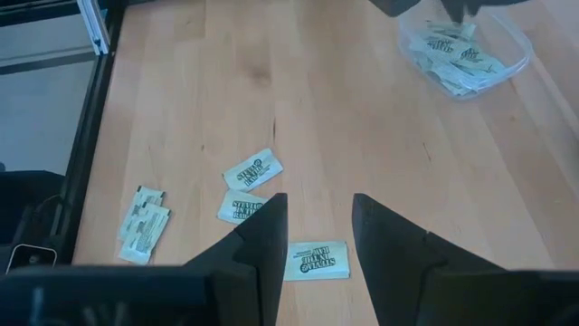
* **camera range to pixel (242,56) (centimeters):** 41.6
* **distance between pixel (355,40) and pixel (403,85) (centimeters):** 9.8
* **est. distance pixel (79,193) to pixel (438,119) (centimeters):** 43.1
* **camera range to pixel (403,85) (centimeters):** 36.5
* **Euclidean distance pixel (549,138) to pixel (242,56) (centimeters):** 38.1
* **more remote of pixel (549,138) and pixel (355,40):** pixel (355,40)
